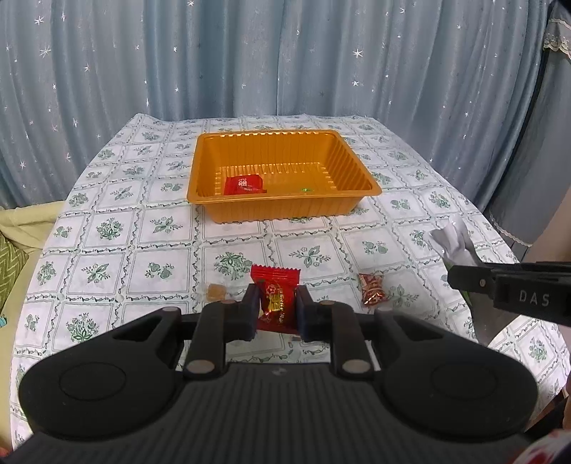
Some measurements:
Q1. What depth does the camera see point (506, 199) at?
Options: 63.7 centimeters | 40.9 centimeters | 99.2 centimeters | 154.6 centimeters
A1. 99.2 centimeters

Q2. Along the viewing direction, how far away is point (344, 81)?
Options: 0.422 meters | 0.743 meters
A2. 0.743 meters

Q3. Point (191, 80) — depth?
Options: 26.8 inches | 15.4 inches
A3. 26.8 inches

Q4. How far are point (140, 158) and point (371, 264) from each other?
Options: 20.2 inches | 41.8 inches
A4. 20.2 inches

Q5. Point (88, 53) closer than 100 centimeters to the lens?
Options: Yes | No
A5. Yes

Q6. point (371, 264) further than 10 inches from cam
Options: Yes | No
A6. Yes

